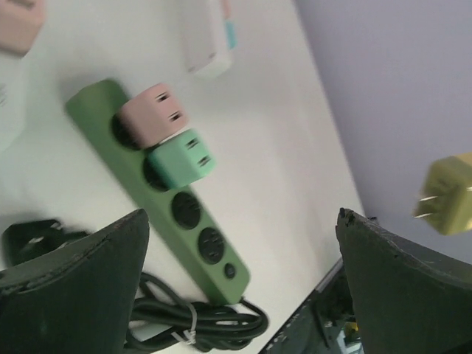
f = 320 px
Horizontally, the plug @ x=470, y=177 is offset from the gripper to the right.
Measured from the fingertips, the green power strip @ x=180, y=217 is 15.9 centimetres away.
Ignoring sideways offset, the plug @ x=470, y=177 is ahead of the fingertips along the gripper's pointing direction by 2.1 centimetres.
